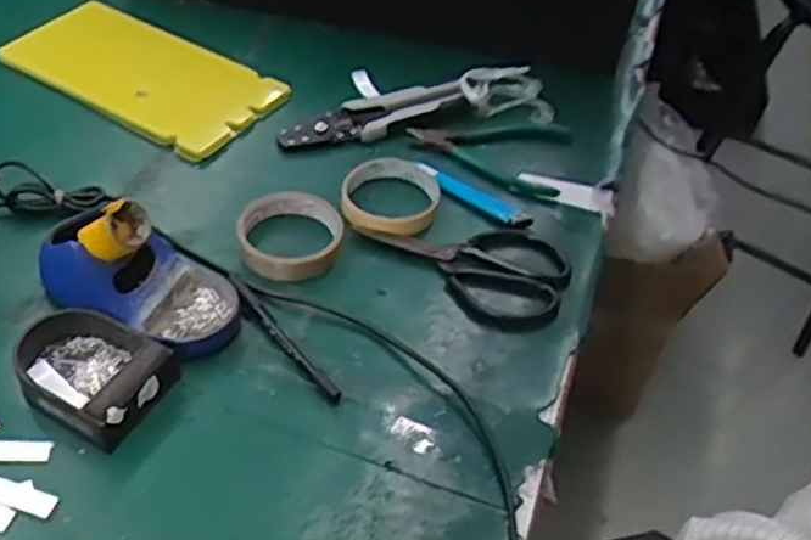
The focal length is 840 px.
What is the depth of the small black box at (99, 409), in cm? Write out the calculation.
Edges: (25, 330), (152, 409)
Actual size ≈ 10.4 cm
Size in the image = √((152 − 25)² + (409 − 330)²) = 150 px
Depth = focal length × actual size / size in the image = 840 × 10.4 / 150 = 58.2 cm
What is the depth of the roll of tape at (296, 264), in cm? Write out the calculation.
Edges: (235, 235), (344, 235)
Actual size ≈ 8.9 cm
Size in the image = 344 − 235 = 109 px
Depth = focal length × actual size / size in the image = 840 × 8.9 / 109 = 68.6 cm
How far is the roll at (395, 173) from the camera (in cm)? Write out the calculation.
Edges: (340, 196), (441, 196)
Actual size ≈ 8.7 cm
Size in the image = 441 − 340 = 101 px
Depth = focal length × actual size / size in the image = 840 × 8.7 / 101 = 72.4 cm
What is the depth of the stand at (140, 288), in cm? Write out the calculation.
Edges: (61, 221), (216, 353)
Actual size ≈ 14.9 cm
Size in the image = √((216 − 61)² + (353 − 221)²) = 204 px
Depth = focal length × actual size / size in the image = 840 × 14.9 / 204 = 61.4 cm
